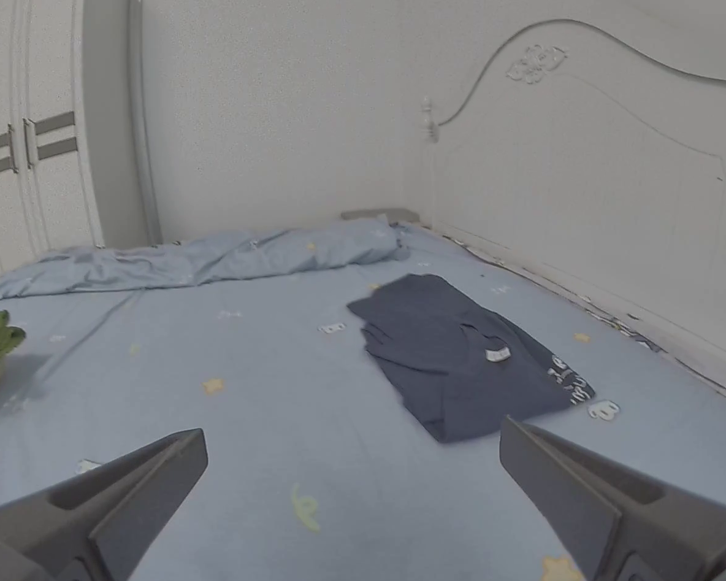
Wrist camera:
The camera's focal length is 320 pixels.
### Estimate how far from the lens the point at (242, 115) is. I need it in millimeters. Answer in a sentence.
It's 1572 mm away.

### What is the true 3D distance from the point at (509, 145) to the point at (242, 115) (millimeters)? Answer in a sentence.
I'd say 1458 mm.

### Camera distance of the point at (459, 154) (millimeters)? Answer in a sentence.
I'd say 1086 mm.

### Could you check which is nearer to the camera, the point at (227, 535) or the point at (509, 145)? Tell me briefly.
The point at (227, 535).

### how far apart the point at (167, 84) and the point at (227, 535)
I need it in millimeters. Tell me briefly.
2068 mm

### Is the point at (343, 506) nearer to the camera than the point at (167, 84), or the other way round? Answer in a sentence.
The point at (343, 506) is the nearer one.

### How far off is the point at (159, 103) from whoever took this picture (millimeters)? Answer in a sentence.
It's about 1428 mm away.

